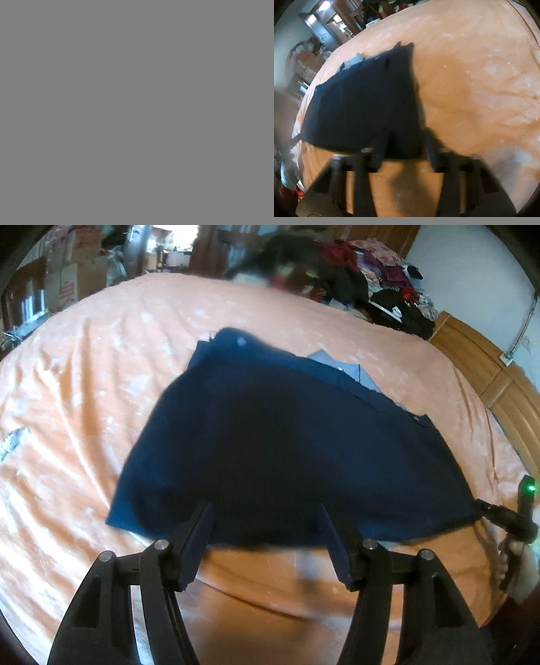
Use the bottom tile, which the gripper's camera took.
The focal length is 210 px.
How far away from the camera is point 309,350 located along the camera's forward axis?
38.6 cm

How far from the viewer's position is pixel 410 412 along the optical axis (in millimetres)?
398

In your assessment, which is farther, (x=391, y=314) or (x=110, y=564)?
(x=391, y=314)

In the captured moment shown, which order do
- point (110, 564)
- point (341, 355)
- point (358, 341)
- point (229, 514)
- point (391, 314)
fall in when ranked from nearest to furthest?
point (110, 564) < point (229, 514) < point (341, 355) < point (358, 341) < point (391, 314)

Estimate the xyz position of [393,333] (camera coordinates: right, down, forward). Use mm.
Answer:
(725, -687, 935)

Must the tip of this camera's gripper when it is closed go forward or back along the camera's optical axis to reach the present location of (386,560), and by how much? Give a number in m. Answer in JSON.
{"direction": "back", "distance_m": 0.070}

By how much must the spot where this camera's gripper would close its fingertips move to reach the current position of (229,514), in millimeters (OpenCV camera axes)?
(-29, 10, 7)

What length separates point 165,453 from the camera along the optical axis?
0.14 metres

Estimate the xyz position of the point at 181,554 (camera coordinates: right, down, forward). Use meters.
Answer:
(-0.032, 0.037, 0.063)

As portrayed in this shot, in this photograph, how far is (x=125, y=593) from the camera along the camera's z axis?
4.8cm

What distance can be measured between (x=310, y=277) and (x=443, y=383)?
1169mm

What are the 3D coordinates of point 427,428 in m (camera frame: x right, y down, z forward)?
(0.344, -0.047, 0.362)

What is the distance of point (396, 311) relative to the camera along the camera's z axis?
3.347 ft

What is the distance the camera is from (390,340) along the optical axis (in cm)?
83.7

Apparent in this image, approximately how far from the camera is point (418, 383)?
55.8 centimetres

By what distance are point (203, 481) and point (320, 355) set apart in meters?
0.35

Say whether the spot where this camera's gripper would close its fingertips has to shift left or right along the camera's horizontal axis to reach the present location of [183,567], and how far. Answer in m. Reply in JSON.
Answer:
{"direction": "left", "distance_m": 0.030}

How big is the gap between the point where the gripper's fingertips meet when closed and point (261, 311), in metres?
0.54

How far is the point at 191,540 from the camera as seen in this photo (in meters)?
0.07

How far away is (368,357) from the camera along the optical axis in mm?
522

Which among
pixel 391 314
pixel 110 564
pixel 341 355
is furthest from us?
pixel 391 314

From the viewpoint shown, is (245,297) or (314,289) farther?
(314,289)

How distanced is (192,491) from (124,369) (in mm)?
183

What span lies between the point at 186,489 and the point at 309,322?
0.61 m

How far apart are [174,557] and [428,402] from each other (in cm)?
69.2

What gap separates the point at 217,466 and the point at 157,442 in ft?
0.16

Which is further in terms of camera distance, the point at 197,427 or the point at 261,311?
the point at 261,311
